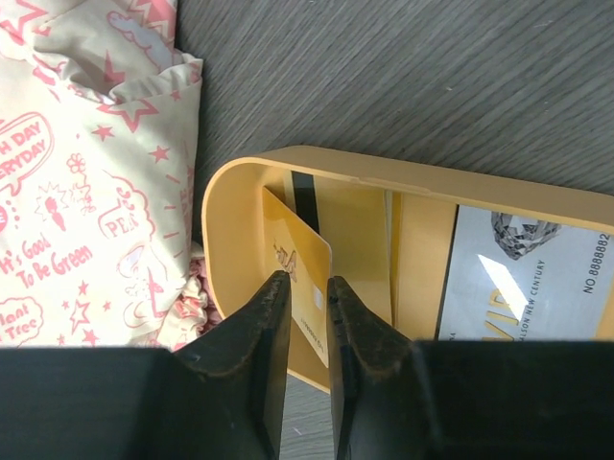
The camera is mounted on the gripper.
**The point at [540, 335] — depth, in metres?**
~0.155m

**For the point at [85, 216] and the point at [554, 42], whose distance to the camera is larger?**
the point at [85, 216]

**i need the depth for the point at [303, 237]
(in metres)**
~0.166m

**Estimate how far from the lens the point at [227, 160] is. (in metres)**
~0.236m

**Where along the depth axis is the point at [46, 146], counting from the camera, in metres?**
~0.305m

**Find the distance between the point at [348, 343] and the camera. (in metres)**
~0.083m

